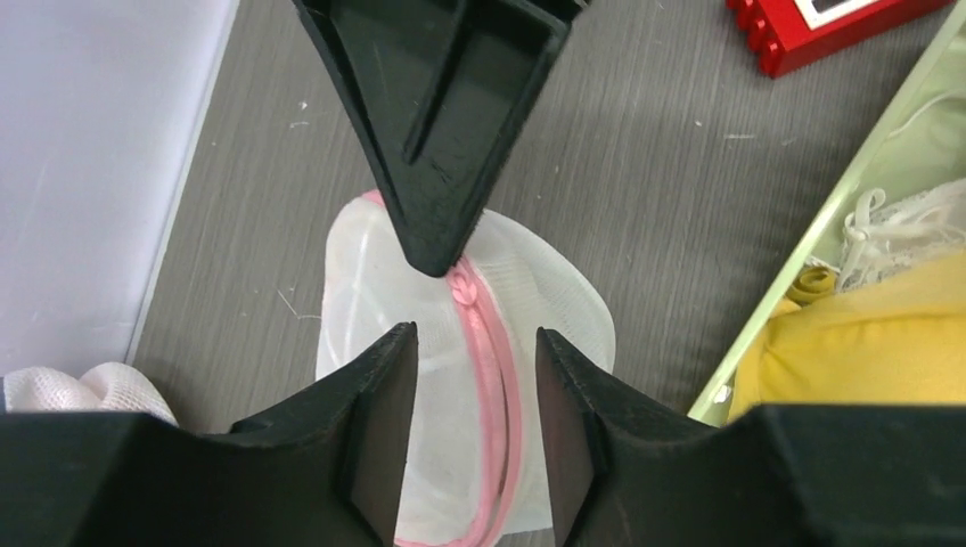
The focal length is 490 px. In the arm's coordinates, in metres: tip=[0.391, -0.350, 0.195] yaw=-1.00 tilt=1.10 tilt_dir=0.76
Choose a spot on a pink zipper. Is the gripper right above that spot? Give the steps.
Pink zipper: pixel (484, 331)
Going straight down, the gripper lands at: (482, 337)
Gap right in the image: about 0.001 m
Gap up in the image: about 0.002 m
Image right, in the arm's axes = (cos(yaw), sin(yaw)) = (cos(-1.00), sin(-1.00)) = (0.540, -0.841)
Image up, in the arm's axes = (-sin(yaw), cos(yaw)) = (0.841, 0.540)
Move = gap right * image right + gap up * image up = 0.001 * (0.540, -0.841) + 0.002 * (0.841, 0.540) = (0.002, 0.000) m
New position = tip + move = (0.391, -0.350) + (0.002, 0.000) = (0.393, -0.350) m
Length of the move = sqrt(0.002^2 + 0.000^2) = 0.002 m
Lined up (within 0.02 m)? 0.002 < 0.02, so yes
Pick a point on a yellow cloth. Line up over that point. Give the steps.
Yellow cloth: pixel (870, 347)
Going straight down, the gripper lands at: (482, 337)
Gap right in the image: about 0.144 m
Gap up in the image: about 0.000 m
Image right, in the arm's axes = (cos(yaw), sin(yaw)) = (cos(-1.00), sin(-1.00)) = (0.540, -0.841)
Image up, in the arm's axes = (-sin(yaw), cos(yaw)) = (0.841, 0.540)
Move = gap right * image right + gap up * image up = 0.144 * (0.540, -0.841) + 0.000 * (0.841, 0.540) = (0.078, -0.121) m
New position = tip + move = (0.391, -0.350) + (0.078, -0.121) = (0.469, -0.471) m
Length of the move = sqrt(0.078^2 + (-0.121)^2) = 0.144 m
Lined up already (within 0.02 m)? 0.144 >= 0.02, so no
